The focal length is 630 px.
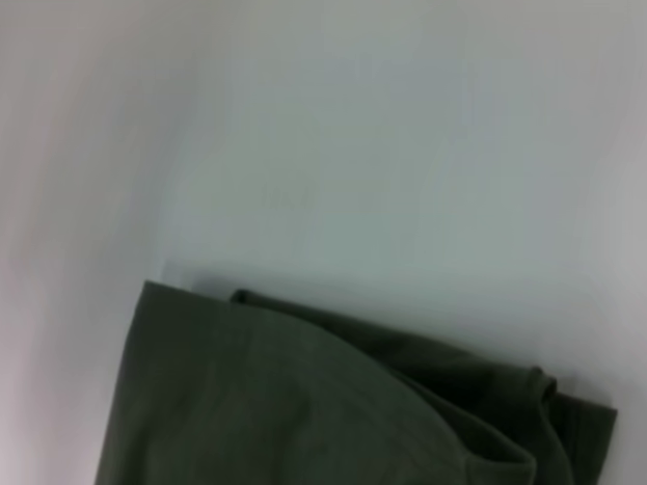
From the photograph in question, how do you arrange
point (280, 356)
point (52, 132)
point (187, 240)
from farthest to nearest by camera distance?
point (52, 132) → point (187, 240) → point (280, 356)

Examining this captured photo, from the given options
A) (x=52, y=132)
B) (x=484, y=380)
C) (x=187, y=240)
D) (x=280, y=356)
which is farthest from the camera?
(x=52, y=132)

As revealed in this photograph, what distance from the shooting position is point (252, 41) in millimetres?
405

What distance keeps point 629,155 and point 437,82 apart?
0.101 m

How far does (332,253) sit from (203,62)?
0.181 meters

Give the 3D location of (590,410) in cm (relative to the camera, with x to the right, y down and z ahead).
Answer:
(10.0, 6.3, 23.7)

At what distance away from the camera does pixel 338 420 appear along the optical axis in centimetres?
28.2

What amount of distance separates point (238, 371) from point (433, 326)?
4.05 inches

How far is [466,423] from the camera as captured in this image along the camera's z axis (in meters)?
0.248

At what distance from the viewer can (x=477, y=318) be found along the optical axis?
28.0 cm

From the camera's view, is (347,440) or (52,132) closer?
(347,440)

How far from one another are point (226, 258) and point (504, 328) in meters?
0.175

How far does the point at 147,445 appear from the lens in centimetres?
34.4

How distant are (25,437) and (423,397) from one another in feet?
1.068

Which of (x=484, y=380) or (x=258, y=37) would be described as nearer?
(x=484, y=380)

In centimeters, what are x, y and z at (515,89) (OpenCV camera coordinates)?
(8.9, -7.1, 29.2)

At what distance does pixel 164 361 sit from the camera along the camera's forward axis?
1.155ft

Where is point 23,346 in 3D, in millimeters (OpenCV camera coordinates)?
(-226, 78, 480)

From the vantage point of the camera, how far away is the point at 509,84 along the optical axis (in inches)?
11.60

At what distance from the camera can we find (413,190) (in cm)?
31.3

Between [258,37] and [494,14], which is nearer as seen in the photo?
[494,14]

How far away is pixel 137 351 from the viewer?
14.47 inches

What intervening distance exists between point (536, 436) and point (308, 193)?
0.175 meters
